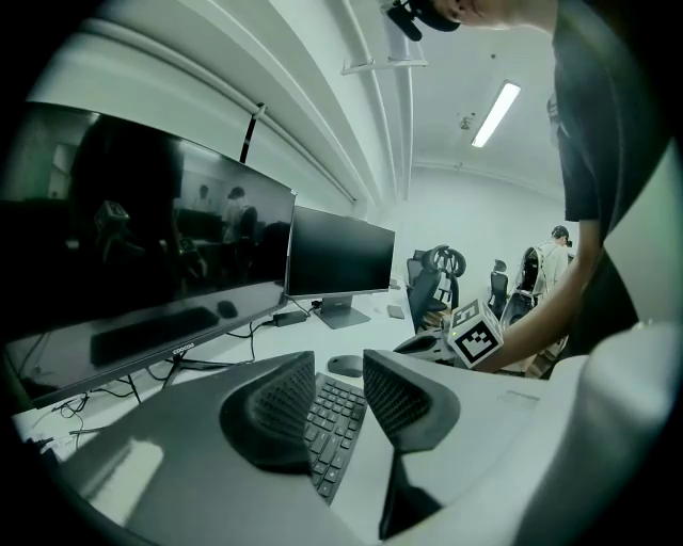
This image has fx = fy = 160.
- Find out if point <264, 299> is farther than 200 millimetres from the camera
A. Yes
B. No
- A. Yes
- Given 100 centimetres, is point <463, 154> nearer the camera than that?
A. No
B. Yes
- A. No
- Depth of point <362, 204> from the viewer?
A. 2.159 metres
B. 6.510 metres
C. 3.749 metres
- A. 2.159 metres
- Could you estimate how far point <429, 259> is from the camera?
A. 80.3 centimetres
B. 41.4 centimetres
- A. 80.3 centimetres
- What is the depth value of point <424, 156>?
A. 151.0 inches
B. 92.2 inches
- B. 92.2 inches
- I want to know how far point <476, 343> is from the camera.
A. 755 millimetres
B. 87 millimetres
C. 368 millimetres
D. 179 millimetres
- D. 179 millimetres
